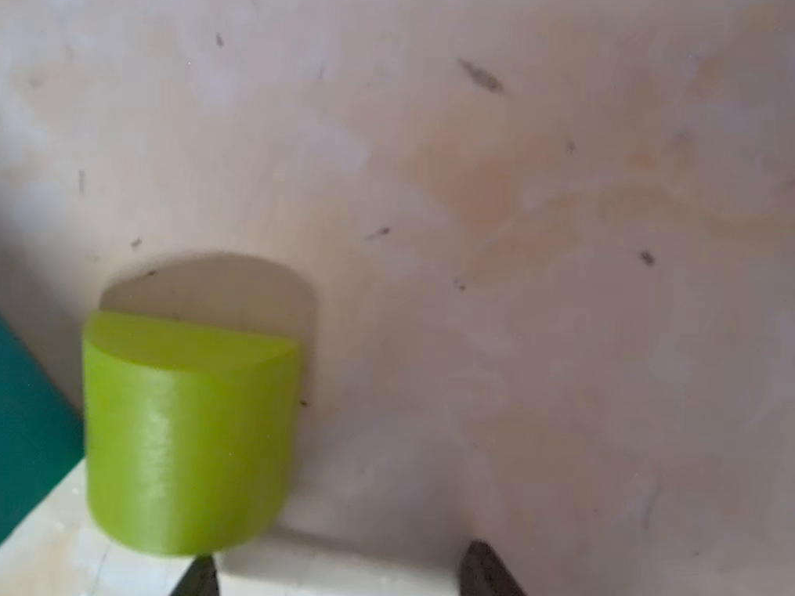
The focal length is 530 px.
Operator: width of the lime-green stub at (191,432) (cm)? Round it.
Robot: 3 cm
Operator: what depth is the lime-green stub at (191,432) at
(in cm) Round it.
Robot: 8 cm
